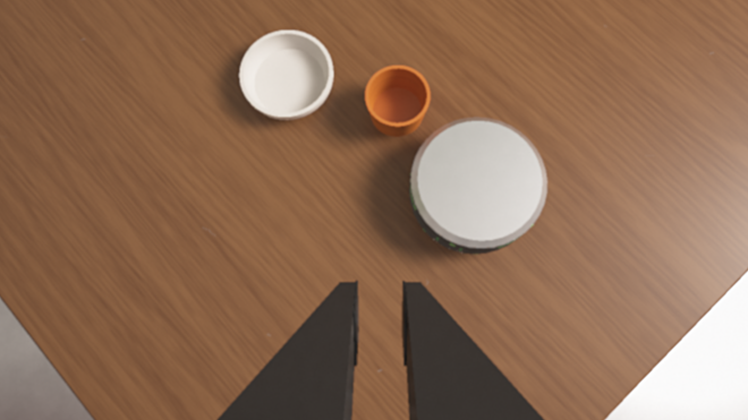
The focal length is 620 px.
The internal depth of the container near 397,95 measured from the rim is 2.6 cm.
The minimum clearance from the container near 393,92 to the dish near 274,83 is 2.7 cm.
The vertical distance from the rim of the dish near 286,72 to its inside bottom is 1.4 cm.
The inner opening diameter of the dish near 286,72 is 5.9 cm.
